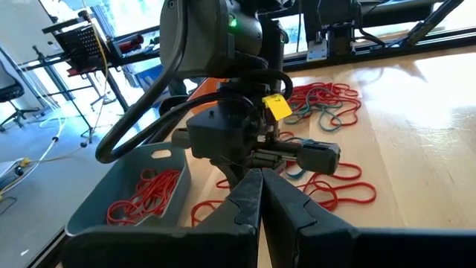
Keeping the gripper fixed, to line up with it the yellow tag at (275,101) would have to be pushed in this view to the left.
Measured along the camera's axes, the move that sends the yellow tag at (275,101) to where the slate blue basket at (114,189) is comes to 21 cm left, 11 cm down and 12 cm forward.
